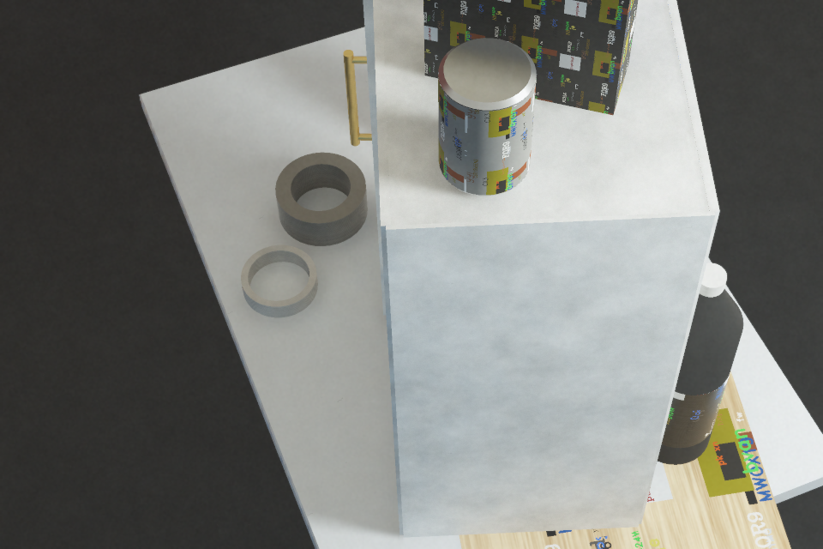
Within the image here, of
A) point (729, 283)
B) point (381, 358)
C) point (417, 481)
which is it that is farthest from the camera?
point (729, 283)

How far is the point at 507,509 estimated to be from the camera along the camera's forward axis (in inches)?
61.29

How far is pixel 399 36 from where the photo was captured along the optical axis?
1.263m

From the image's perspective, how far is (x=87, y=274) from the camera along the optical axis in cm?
263.5

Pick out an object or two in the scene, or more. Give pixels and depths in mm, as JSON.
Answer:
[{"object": "can", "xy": [485, 116], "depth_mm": 1076}]

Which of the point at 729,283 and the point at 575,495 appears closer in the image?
the point at 575,495

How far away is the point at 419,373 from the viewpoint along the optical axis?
1.321 metres

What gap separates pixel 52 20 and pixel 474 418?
1929 millimetres

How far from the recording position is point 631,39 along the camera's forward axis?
47.35 inches

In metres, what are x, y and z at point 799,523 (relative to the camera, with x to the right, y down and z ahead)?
(0.622, 0.399, 2.323)

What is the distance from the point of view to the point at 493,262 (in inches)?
46.58

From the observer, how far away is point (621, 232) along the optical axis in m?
1.156

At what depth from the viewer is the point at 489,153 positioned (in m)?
1.111

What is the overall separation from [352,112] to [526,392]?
42.3 cm

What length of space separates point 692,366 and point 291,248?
1.838 feet

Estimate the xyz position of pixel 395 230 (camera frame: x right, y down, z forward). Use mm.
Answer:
(-13, -35, 1143)

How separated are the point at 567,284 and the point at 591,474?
351mm

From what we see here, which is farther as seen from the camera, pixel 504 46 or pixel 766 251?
pixel 766 251
